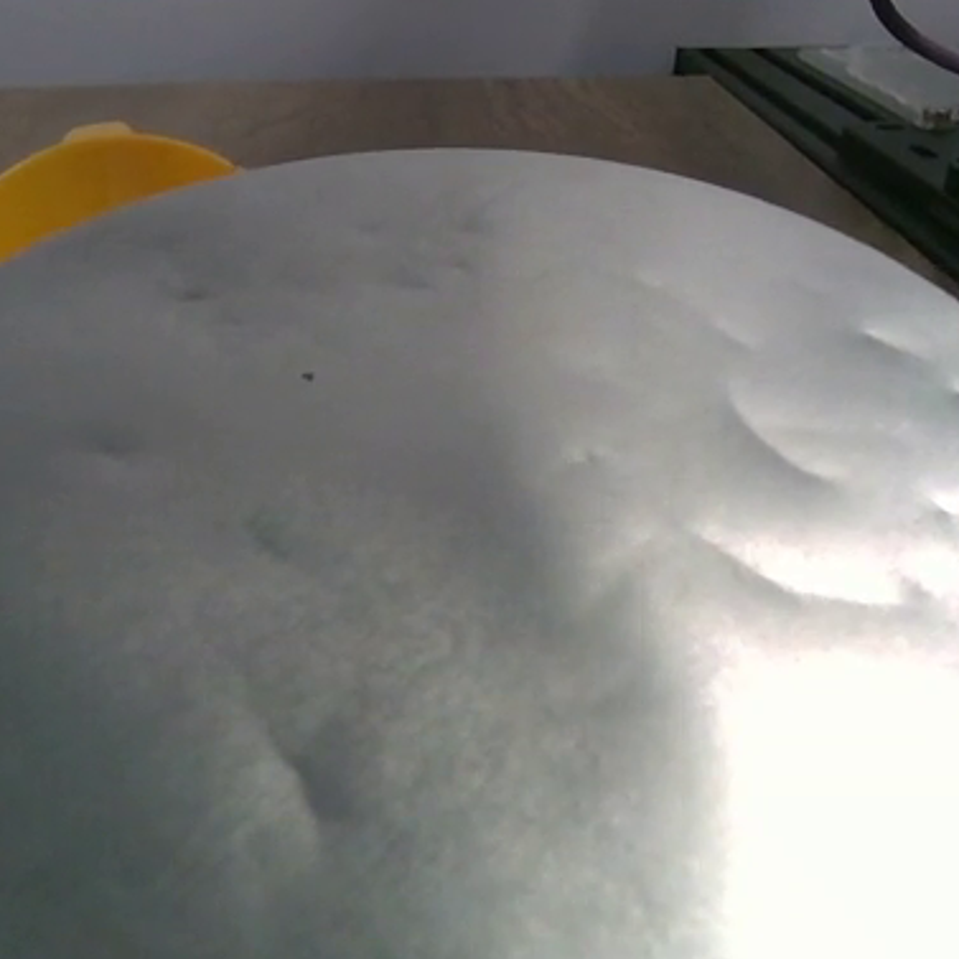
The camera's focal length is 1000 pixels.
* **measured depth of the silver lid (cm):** 5.5
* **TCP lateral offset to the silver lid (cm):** 0.3 left
